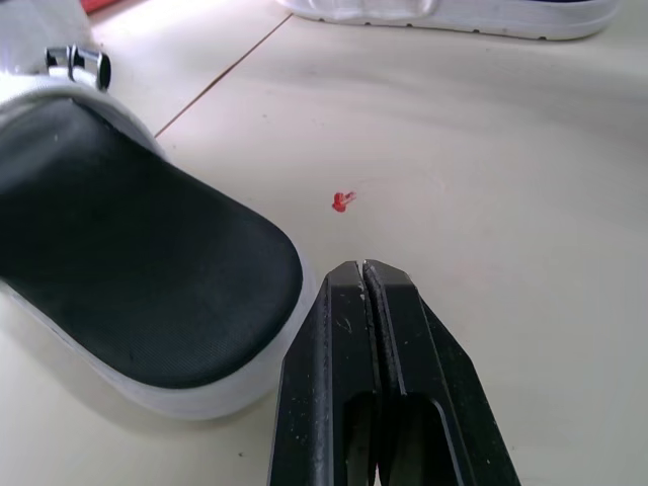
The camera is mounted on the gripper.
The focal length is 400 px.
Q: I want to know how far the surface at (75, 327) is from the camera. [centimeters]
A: 11.6
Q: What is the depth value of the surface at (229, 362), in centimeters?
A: 10.5
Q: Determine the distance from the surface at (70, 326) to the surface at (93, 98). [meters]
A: 0.079
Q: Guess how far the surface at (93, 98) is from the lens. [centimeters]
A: 13.9
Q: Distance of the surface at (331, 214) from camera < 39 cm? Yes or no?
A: yes
